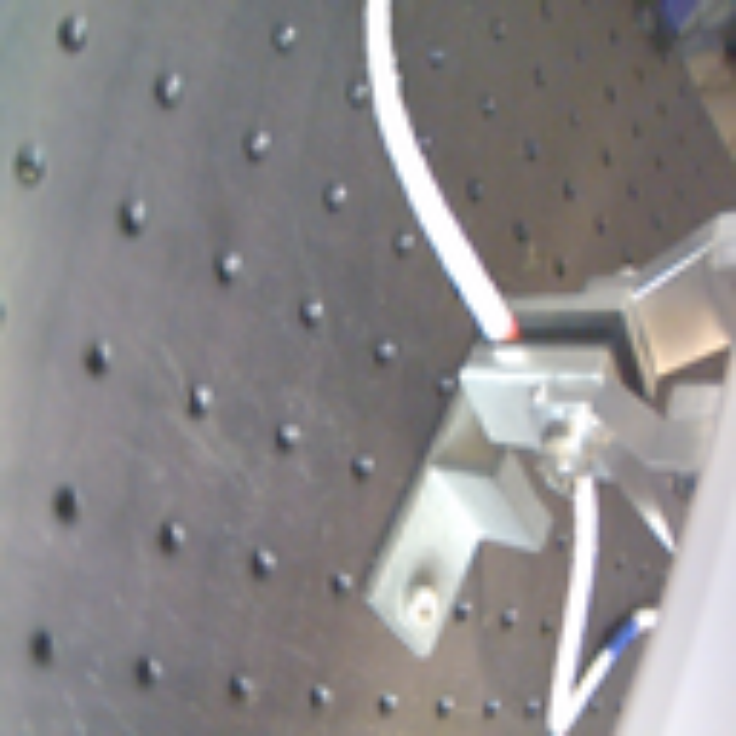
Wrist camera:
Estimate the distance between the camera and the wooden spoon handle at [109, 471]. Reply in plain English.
This image doesn't seem to have a wooden spoon handle in it.

Tell me the distance from the viewpoint to the fixture at [462, 520]. Reply in plain English.
About 18.6 centimeters.

